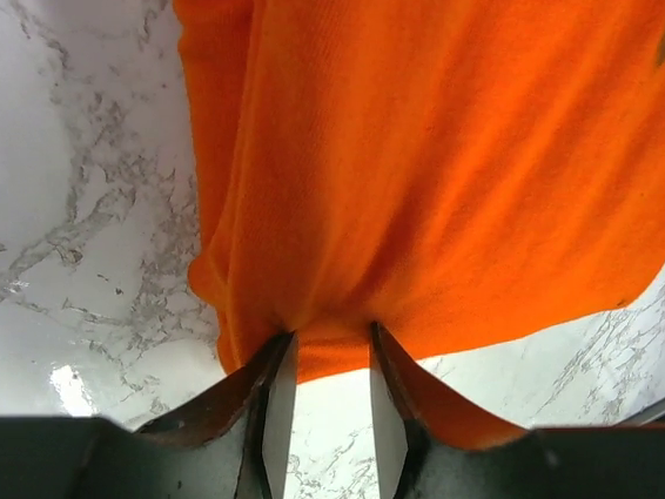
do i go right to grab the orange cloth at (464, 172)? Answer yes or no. yes
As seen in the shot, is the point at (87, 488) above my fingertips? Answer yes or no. no
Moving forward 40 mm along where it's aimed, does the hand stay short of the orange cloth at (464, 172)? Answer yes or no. no
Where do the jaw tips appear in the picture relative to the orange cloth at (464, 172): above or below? below
